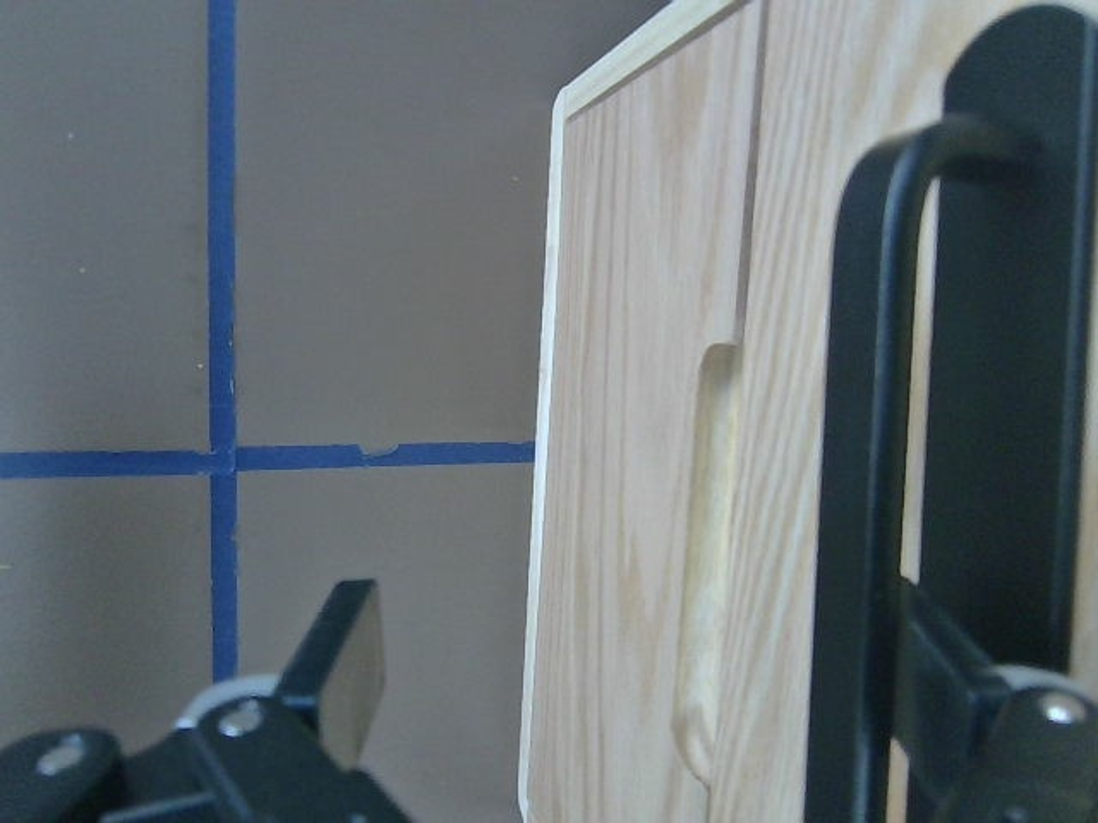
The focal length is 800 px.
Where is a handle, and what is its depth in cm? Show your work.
Position in the image: (858, 516)
Opposite edges: (804, 786), (945, 117)
Apparent size = √((945 − 804)² + (786 − 117)²) = 684 px
Actual size ≈ 11.5 cm
Depth = focal length × actual size ÷ apparent size = 800 × 11.5 ÷ 684 = 13.5 cm
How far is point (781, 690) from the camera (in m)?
0.192
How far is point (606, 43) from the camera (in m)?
0.360
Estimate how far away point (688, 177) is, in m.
0.240
